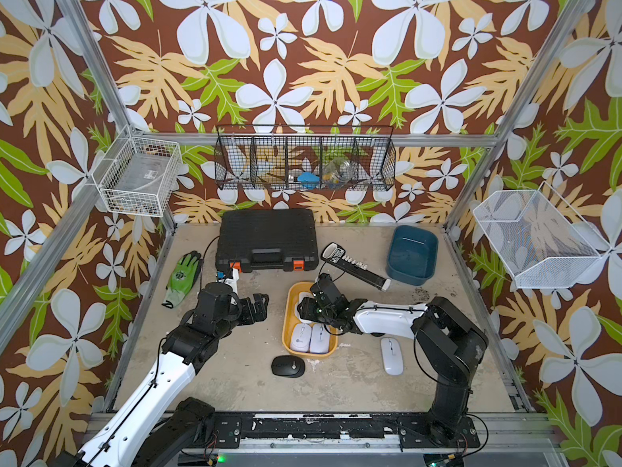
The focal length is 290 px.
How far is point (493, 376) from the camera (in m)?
0.856
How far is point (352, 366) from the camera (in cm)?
86.7
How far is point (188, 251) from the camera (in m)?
1.117
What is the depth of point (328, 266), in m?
1.088
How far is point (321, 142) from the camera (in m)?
0.927
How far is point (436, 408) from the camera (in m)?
0.633
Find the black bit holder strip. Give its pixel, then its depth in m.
(333, 252), 1.122 m
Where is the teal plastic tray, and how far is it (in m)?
(413, 250), 1.167 m
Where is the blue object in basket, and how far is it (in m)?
(309, 180), 0.957 m
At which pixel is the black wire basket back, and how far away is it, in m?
(258, 158), 0.994 m
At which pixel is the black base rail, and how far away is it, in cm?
(271, 430), 76.6 cm
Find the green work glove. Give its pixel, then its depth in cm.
(188, 269), 106.4 cm
